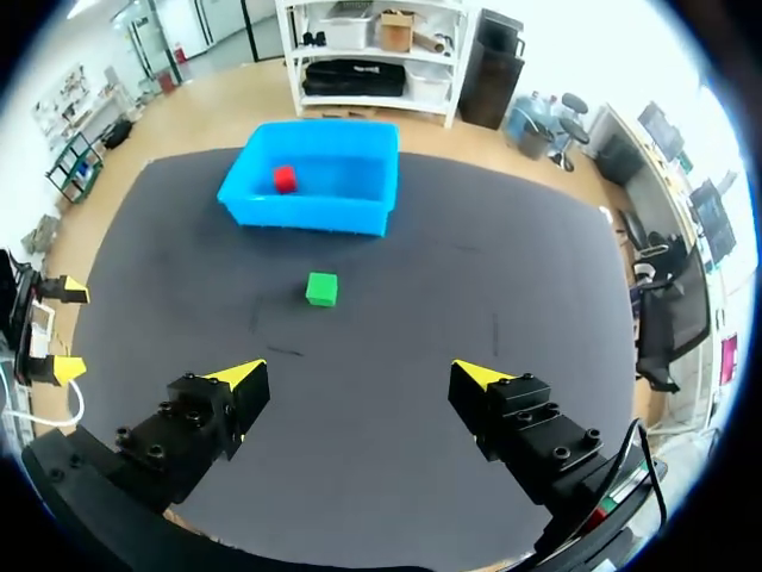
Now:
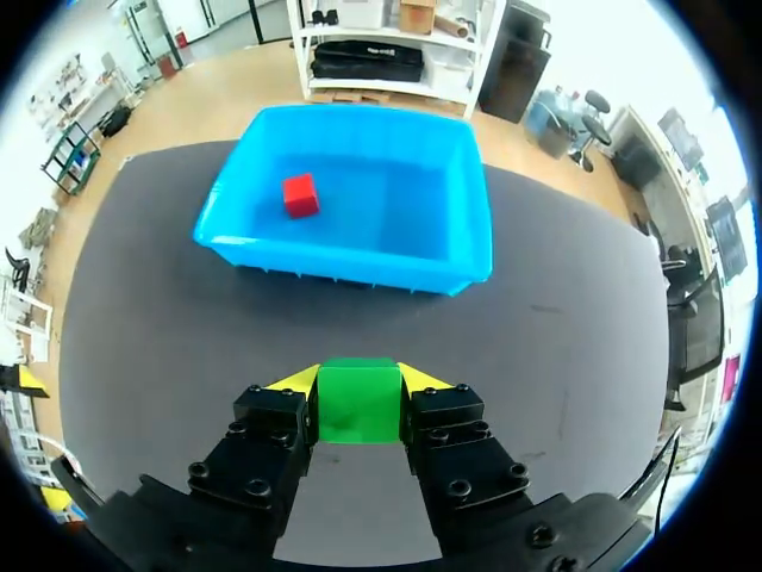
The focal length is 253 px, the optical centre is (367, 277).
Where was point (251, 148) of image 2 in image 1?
[254, 152]
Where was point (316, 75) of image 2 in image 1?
[307, 93]
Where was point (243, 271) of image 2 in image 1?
[246, 227]
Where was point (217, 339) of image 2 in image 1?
[224, 272]
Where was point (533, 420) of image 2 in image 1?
[464, 334]
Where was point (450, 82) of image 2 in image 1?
[430, 95]
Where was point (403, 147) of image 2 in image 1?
[355, 146]
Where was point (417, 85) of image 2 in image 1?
[399, 99]
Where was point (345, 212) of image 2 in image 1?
[316, 190]
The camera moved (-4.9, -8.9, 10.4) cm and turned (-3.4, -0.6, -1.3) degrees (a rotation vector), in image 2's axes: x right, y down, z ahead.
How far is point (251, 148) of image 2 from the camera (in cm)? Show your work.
Same point in image 1: (254, 152)
Lens distortion: too large to triangulate
Depth by eye ≈ 21.2 cm
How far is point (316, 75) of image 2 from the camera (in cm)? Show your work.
Same point in image 1: (307, 93)
Lens distortion: too large to triangulate
Depth by eye ≈ 121.9 cm
